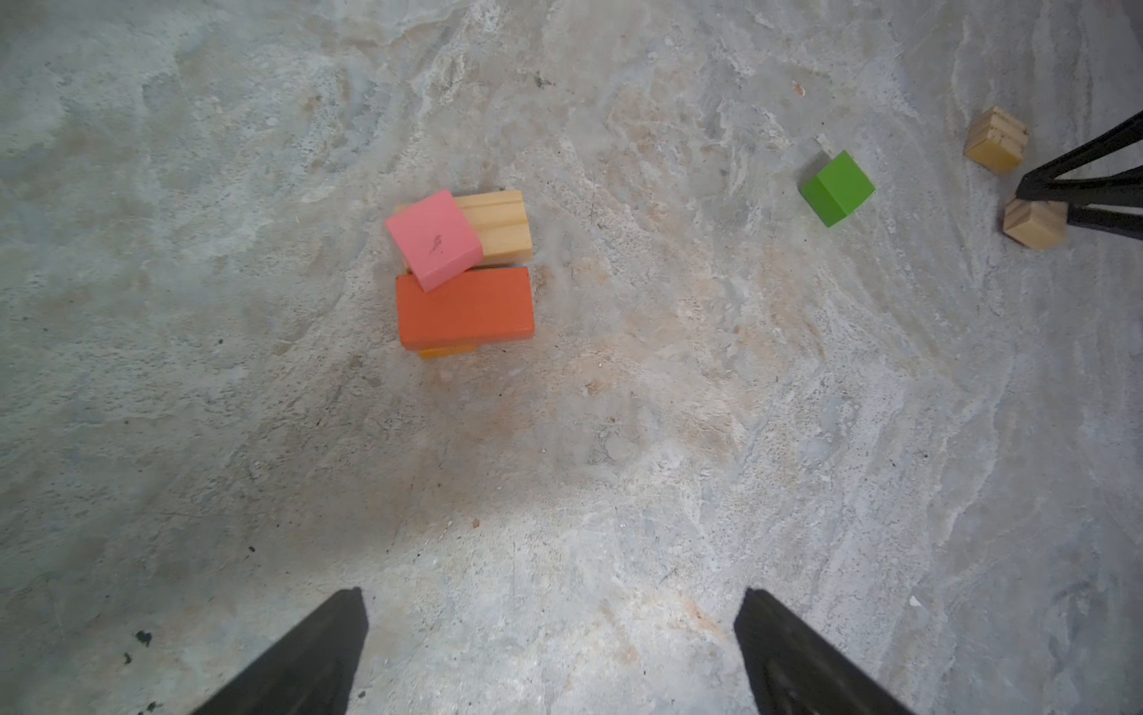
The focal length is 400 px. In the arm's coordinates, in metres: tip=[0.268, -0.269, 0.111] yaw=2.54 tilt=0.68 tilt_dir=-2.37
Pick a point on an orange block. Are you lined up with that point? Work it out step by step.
Orange block: at (478, 308)
Where the gripper would land if lowered straight down: (514, 537)
Error right in the picture: about -0.019 m
Error up in the picture: about 0.097 m
Picture right, in the arm's axes = (cos(yaw), sin(yaw)) = (cos(2.54), sin(2.54)) = (-0.824, 0.566)
Picture up, in the arm's axes = (-sin(yaw), cos(yaw)) = (-0.566, -0.824)
Move = error right * picture right + error up * picture up = -0.019 * (-0.824, 0.566) + 0.097 * (-0.566, -0.824) = (-0.039, -0.091) m
Goal = tip + move = (0.268, -0.269) + (-0.039, -0.091) = (0.229, -0.360) m
Length of the move = sqrt((-0.039)^2 + (-0.091)^2) = 0.099 m
Lined up (within 0.02 m)? 0.099 >= 0.02, so no
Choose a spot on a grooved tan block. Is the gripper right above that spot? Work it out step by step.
Grooved tan block: at (998, 135)
Where the gripper would land if lowered straight down: (514, 537)
Error right in the picture: about 0.321 m
Error up in the picture: about 0.234 m
Picture right, in the arm's axes = (cos(yaw), sin(yaw)) = (cos(2.54), sin(2.54)) = (-0.824, 0.566)
Picture up, in the arm's axes = (-sin(yaw), cos(yaw)) = (-0.566, -0.824)
Move = error right * picture right + error up * picture up = 0.321 * (-0.824, 0.566) + 0.234 * (-0.566, -0.824) = (-0.397, -0.011) m
Goal = tip + move = (0.268, -0.269) + (-0.397, -0.011) = (-0.129, -0.280) m
Length of the move = sqrt((-0.397)^2 + (-0.011)^2) = 0.397 m
Lined up (within 0.02 m)? 0.397 >= 0.02, so no
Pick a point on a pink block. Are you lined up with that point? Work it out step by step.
Pink block: at (430, 229)
Where the gripper would land if lowered straight down: (514, 537)
Error right in the picture: about -0.040 m
Error up in the picture: about 0.123 m
Picture right, in the arm's axes = (cos(yaw), sin(yaw)) = (cos(2.54), sin(2.54)) = (-0.824, 0.566)
Picture up, in the arm's axes = (-sin(yaw), cos(yaw)) = (-0.566, -0.824)
Move = error right * picture right + error up * picture up = -0.040 * (-0.824, 0.566) + 0.123 * (-0.566, -0.824) = (-0.037, -0.124) m
Goal = tip + move = (0.268, -0.269) + (-0.037, -0.124) = (0.231, -0.393) m
Length of the move = sqrt((-0.037)^2 + (-0.124)^2) = 0.129 m
Lined up (within 0.02 m)? 0.129 >= 0.02, so no
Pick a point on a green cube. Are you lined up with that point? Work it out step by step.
Green cube: at (839, 189)
Where the gripper would land if lowered straight down: (514, 537)
Error right in the picture: about 0.194 m
Error up in the picture: about 0.184 m
Picture right, in the arm's axes = (cos(yaw), sin(yaw)) = (cos(2.54), sin(2.54)) = (-0.824, 0.566)
Picture up, in the arm's axes = (-sin(yaw), cos(yaw)) = (-0.566, -0.824)
Move = error right * picture right + error up * picture up = 0.194 * (-0.824, 0.566) + 0.184 * (-0.566, -0.824) = (-0.264, -0.042) m
Goal = tip + move = (0.268, -0.269) + (-0.264, -0.042) = (0.004, -0.311) m
Length of the move = sqrt((-0.264)^2 + (-0.042)^2) = 0.267 m
Lined up (within 0.02 m)? 0.267 >= 0.02, so no
